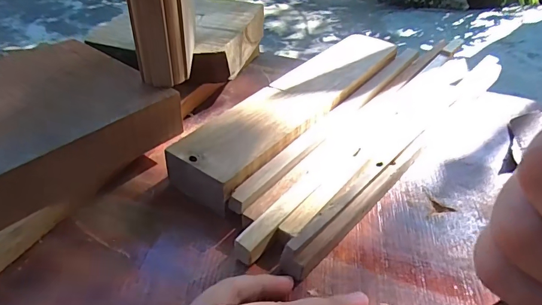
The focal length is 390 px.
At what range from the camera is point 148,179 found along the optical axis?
303 mm

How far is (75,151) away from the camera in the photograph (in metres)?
0.250

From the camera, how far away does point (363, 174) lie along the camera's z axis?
28.0cm

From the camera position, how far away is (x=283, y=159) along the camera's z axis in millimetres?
293

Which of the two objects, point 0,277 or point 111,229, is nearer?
point 0,277

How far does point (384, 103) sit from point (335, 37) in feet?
8.319

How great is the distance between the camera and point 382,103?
14.75 inches

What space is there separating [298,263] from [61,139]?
164mm

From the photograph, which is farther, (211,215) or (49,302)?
(211,215)

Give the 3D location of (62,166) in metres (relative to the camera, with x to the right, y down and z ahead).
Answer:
(-0.133, 0.009, 0.249)

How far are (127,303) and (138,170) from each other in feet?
0.376

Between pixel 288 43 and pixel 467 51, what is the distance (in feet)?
3.917

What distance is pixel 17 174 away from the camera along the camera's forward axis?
22.7cm

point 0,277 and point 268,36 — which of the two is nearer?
point 0,277

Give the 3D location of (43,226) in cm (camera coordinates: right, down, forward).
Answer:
(-14.8, 4.8, 25.4)

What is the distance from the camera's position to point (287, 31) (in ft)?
9.338

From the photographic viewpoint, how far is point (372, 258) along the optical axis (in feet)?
0.827

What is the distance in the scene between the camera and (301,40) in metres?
2.713

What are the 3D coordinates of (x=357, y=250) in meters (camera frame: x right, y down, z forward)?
(0.057, 0.065, 0.257)

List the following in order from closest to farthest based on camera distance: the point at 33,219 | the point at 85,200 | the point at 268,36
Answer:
the point at 33,219
the point at 85,200
the point at 268,36

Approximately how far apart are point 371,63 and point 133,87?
0.776ft

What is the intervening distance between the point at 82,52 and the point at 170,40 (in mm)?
104

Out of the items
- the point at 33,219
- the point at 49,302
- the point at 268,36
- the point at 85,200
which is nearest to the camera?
the point at 49,302
